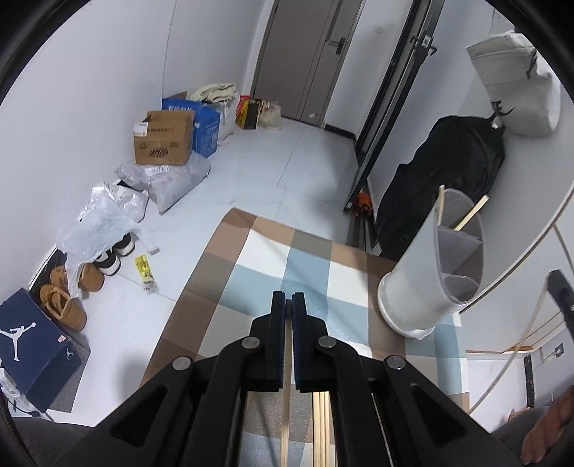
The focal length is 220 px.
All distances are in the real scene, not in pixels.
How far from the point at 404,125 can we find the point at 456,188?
0.843 meters

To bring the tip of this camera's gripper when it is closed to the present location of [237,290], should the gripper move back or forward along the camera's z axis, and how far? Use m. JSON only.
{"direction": "forward", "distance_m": 0.122}

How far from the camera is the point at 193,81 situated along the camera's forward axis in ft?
3.443

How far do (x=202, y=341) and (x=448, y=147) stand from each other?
58.4 cm

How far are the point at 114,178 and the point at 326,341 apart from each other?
1103 millimetres

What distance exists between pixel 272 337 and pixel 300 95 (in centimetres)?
248.5

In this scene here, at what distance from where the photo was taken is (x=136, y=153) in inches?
30.61

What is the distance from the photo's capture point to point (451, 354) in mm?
249

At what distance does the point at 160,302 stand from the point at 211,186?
645 mm

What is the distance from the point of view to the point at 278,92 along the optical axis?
1.962 metres

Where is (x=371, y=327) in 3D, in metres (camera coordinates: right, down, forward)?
(0.112, 0.107, 0.262)

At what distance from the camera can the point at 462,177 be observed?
13.02 inches

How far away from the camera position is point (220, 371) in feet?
0.198

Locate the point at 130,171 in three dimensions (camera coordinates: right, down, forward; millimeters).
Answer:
(-705, -334, 779)

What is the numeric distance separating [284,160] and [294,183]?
0.279m

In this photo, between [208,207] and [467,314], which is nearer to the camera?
[467,314]

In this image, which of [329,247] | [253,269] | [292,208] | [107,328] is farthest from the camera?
[292,208]

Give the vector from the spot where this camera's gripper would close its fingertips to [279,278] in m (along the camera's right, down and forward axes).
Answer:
(-0.008, 0.007, 0.148)

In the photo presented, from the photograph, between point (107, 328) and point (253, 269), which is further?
point (107, 328)

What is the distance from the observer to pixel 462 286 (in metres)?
0.206

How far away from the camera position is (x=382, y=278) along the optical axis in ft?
0.991

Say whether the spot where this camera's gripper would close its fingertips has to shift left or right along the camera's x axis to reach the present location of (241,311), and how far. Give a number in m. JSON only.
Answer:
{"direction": "left", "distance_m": 0.050}

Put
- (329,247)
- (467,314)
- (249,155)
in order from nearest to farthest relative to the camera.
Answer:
(329,247) → (467,314) → (249,155)

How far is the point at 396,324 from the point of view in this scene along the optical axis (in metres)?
0.253

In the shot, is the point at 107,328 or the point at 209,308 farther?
the point at 107,328

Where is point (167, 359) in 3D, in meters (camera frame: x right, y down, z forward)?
(-0.118, 0.112, 0.176)

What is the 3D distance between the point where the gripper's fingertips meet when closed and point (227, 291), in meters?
0.137
